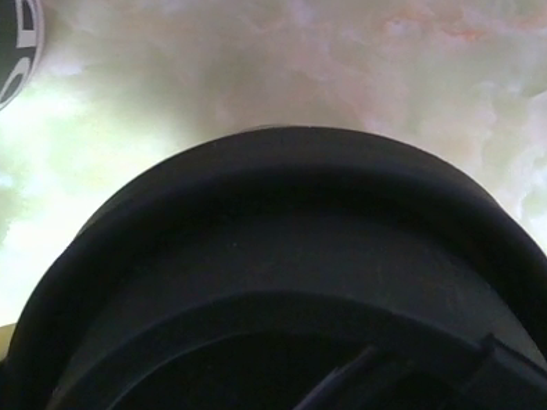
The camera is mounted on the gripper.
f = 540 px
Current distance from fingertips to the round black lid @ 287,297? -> 3.9 centimeters.
